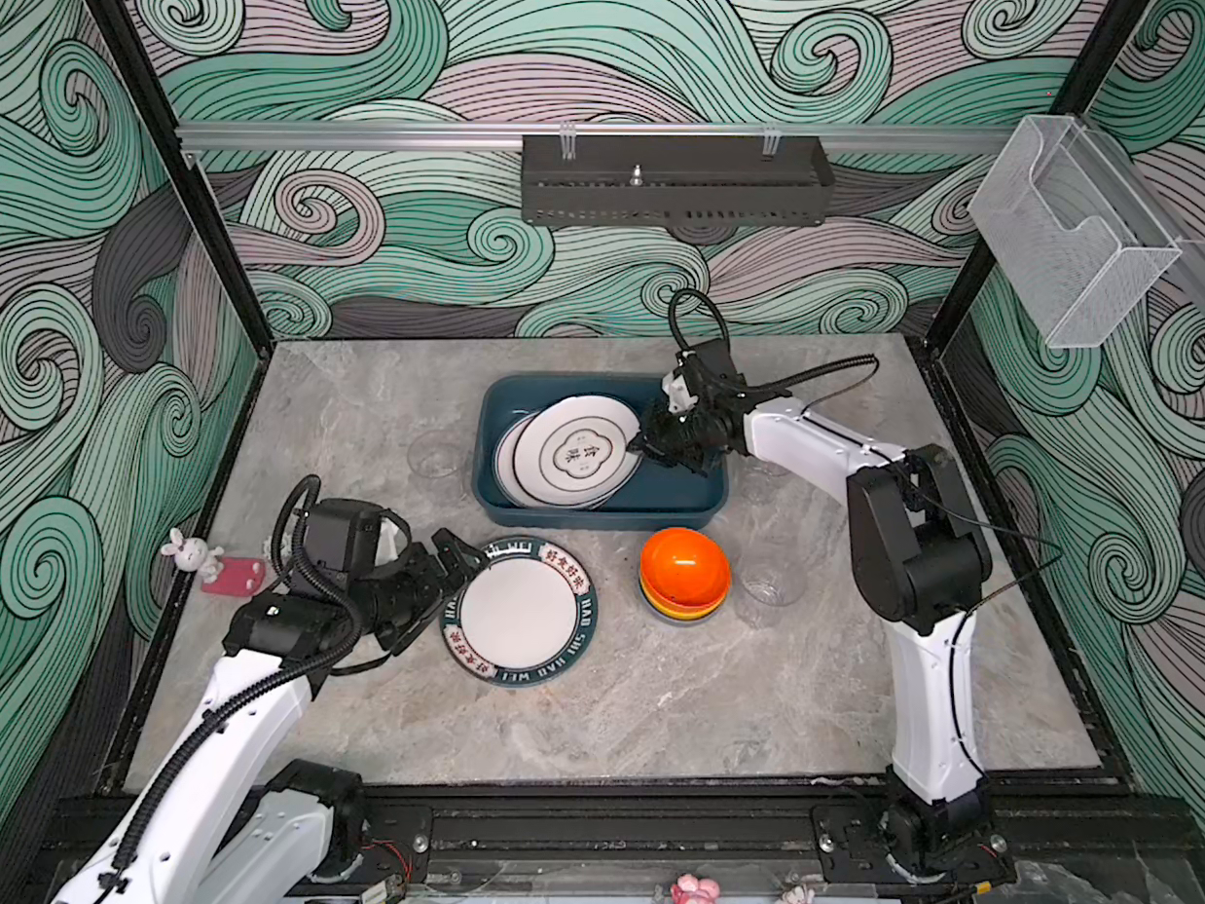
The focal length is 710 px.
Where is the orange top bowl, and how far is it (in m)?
(682, 568), 0.920 m
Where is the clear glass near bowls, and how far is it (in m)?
(763, 590), 0.941 m
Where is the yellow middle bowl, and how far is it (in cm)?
(661, 607), 86.9 cm
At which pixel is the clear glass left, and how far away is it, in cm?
(441, 466), 104.4 cm
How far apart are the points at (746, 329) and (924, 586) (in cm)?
76.5
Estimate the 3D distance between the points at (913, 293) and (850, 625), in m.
0.615
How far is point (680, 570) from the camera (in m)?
0.912
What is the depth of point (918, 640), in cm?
58.7
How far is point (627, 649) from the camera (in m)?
0.895
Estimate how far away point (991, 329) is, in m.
1.144
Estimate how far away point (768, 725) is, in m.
0.836
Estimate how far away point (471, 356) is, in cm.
123.2
